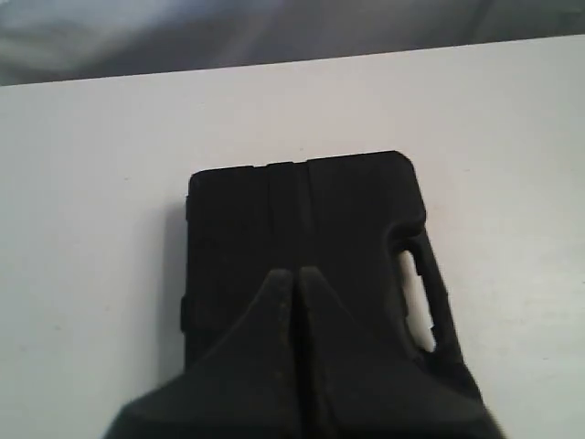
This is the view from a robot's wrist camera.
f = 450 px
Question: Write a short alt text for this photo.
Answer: A black case with a carrying handle lies on a white surface, with a dark gripper in front of it.

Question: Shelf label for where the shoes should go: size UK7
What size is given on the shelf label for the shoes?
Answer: The label gives the size as UK7.

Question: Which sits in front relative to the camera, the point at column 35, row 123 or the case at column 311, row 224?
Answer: Going with the case at column 311, row 224.

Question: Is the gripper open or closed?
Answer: It looks closed.

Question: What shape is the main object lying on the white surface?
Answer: Roughly rectangular with rounded corners.

